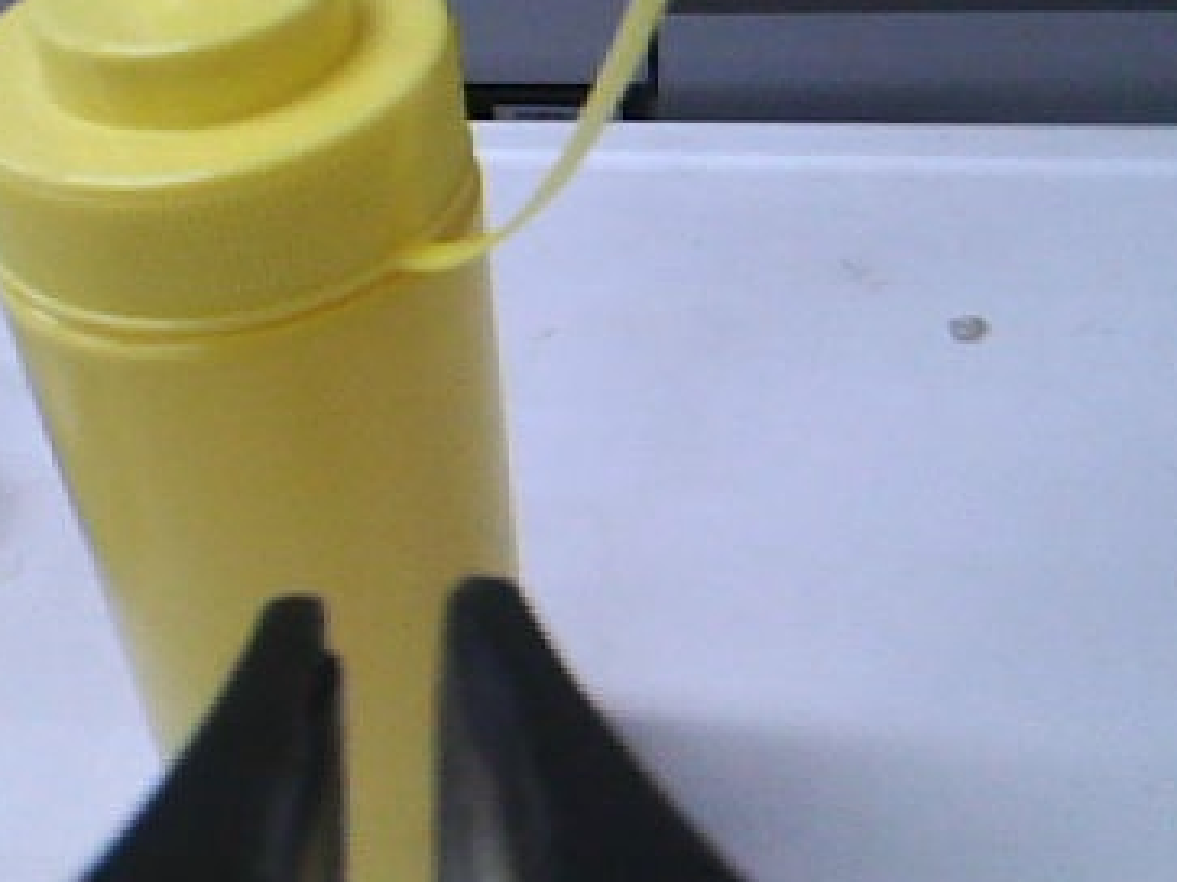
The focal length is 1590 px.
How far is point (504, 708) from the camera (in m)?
0.102
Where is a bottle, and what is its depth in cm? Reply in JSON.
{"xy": [212, 124], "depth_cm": 17.6}
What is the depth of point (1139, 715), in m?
0.292
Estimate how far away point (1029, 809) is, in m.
0.280
